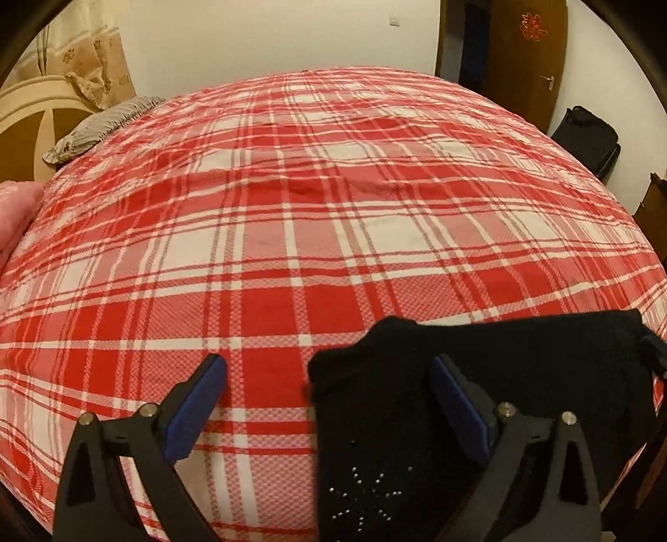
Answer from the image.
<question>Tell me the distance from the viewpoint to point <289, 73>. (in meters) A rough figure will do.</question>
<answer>0.89 m</answer>
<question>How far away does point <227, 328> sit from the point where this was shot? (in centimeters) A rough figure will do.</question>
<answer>14 cm</answer>
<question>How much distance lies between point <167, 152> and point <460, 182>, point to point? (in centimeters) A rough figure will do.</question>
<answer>43 cm</answer>
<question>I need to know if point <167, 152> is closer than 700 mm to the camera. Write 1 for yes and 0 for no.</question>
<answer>1</answer>
